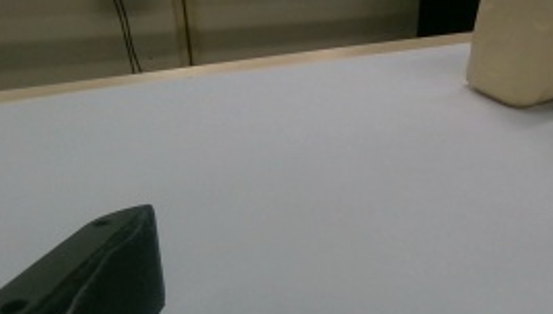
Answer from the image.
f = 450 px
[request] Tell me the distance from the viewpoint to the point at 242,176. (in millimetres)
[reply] approximately 311 millimetres
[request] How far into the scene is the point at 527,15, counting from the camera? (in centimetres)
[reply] approximately 36.7 centimetres
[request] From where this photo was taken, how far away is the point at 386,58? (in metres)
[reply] approximately 0.531 metres
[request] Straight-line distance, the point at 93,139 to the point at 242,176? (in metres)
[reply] approximately 0.129 metres
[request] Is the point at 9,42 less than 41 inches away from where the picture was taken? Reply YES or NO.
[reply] NO
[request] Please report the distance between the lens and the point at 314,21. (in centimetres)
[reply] approximately 171.0 centimetres
